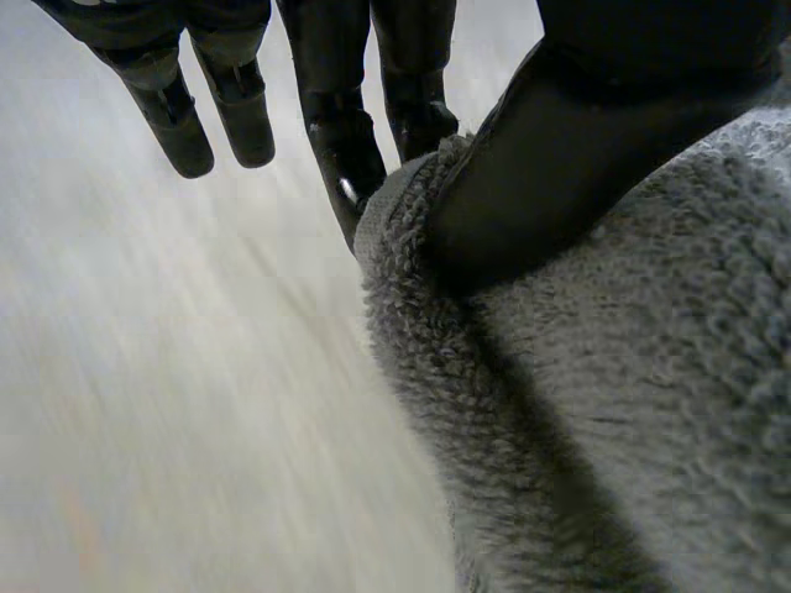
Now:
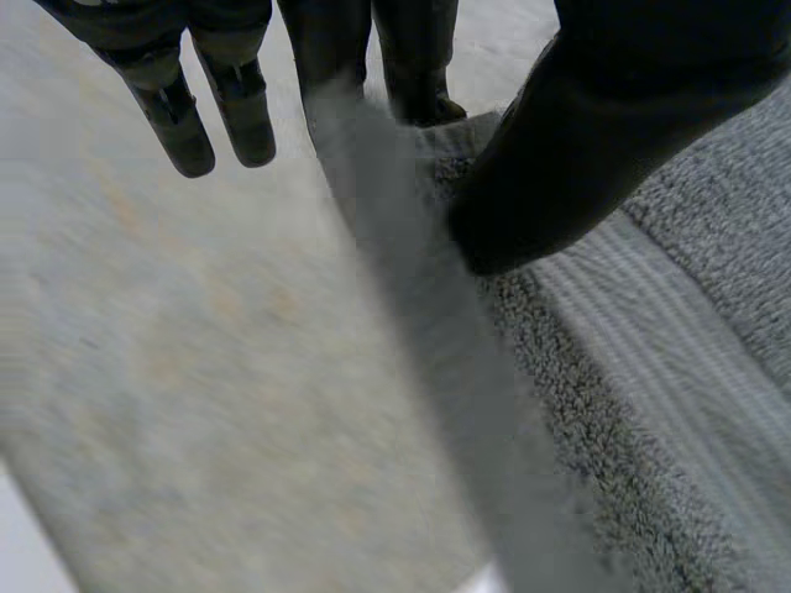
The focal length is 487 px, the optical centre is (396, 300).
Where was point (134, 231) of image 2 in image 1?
[92, 555]
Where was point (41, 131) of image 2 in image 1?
[8, 457]
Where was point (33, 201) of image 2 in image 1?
out of view
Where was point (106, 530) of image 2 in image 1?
out of view
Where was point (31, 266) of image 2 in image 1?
out of view
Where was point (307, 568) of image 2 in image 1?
out of view
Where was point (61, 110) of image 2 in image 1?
[31, 431]
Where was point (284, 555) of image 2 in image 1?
out of view
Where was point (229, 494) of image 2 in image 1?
out of view
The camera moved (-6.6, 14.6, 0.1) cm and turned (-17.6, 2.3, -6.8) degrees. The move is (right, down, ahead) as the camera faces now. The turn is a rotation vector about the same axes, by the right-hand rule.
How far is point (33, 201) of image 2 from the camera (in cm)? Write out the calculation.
Same point in image 1: out of view, so can't triangulate
Depth: about 53.5 cm
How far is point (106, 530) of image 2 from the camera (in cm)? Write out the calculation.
Same point in image 1: out of view, so can't triangulate
Depth: about 50.7 cm
